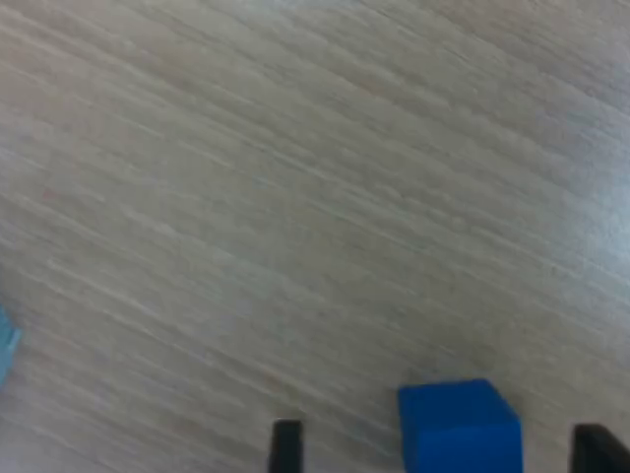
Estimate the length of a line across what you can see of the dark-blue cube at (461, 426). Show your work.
True size: about 3.0 cm
Edge pixels: (401, 426), (520, 426)
Size in the image = 520 - 401 = 119 px
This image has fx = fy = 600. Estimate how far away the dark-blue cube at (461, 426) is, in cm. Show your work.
Depth = focal length * true size / size in the image = 600 * 3.0 / 119 = 15.1 cm
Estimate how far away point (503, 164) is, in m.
0.157
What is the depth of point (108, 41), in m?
0.150
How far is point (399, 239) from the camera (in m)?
0.160
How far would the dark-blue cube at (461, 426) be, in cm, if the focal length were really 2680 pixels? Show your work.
Depth = focal length * true size / size in the image = 2680 * 3.0 / 119 = 67.6 cm
